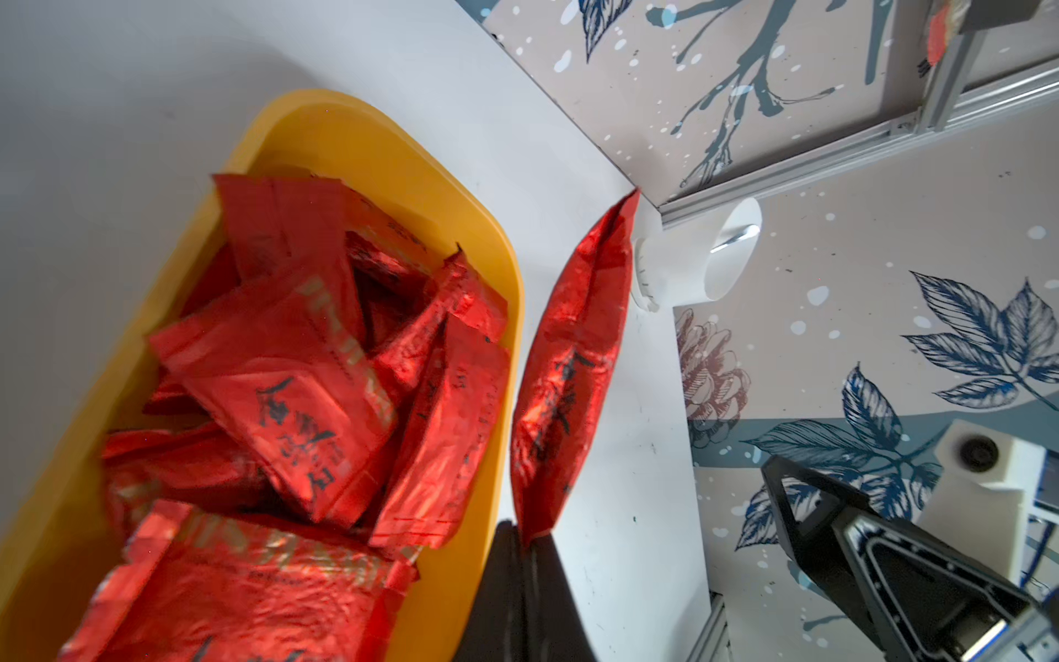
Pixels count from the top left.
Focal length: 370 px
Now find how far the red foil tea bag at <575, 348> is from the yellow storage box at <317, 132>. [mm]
Approx. 160 millimetres.
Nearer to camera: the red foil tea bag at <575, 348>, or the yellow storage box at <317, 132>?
The red foil tea bag.
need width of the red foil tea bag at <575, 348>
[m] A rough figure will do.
Approx. 0.02 metres.
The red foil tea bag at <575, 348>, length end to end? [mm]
Approx. 86 millimetres.
